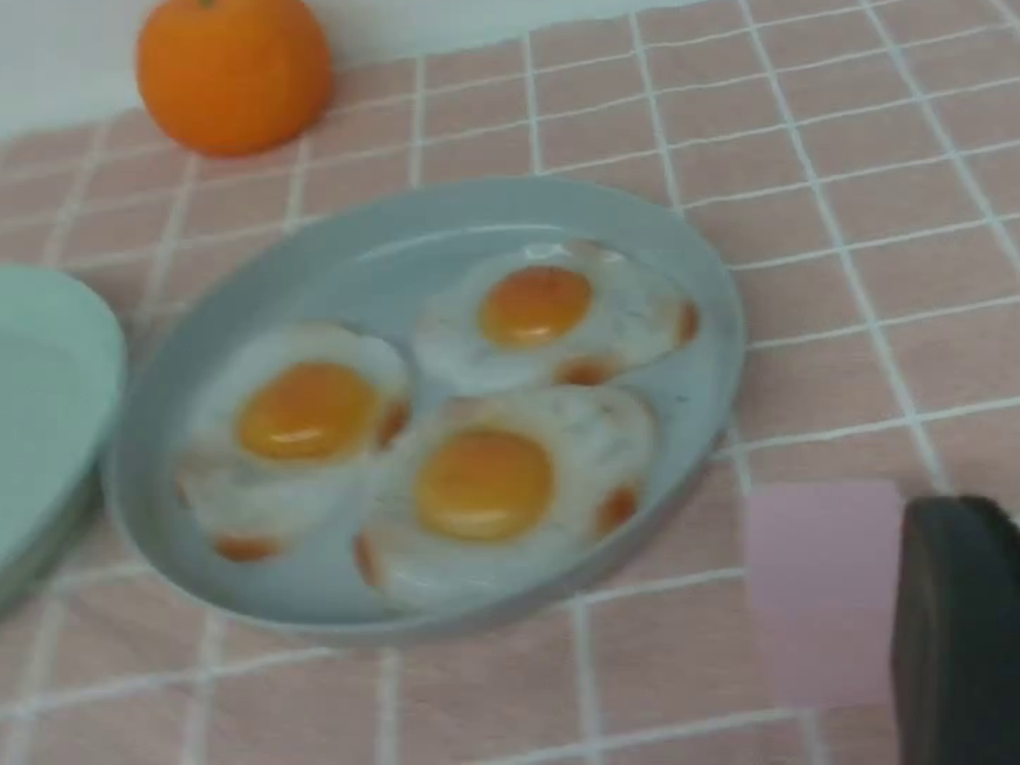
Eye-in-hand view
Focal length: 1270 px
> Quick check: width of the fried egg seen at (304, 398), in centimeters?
Probably around 7.8 cm.
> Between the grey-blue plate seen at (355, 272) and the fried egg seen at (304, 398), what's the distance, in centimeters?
My estimate is 6.5 cm.
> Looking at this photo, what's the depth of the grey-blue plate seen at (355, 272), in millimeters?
I'd say 432 mm.
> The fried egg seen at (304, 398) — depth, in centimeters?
Close to 37.9 cm.
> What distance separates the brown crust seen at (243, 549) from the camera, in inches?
Its depth is about 13.5 in.
